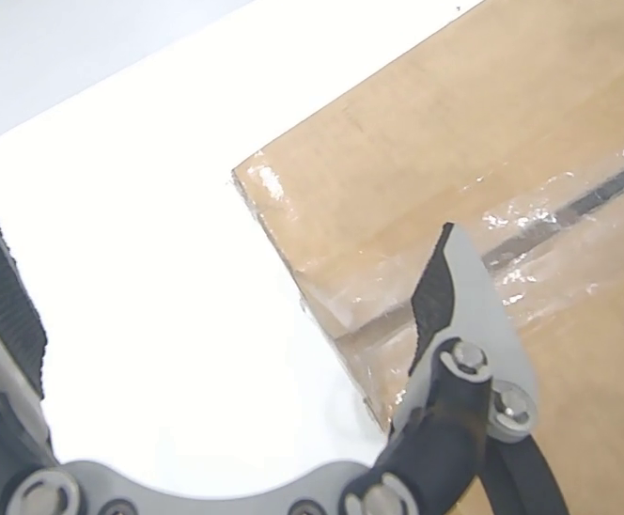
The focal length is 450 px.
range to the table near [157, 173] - 0.468 metres
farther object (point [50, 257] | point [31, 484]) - Point [50, 257]
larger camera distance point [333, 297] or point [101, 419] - Point [101, 419]
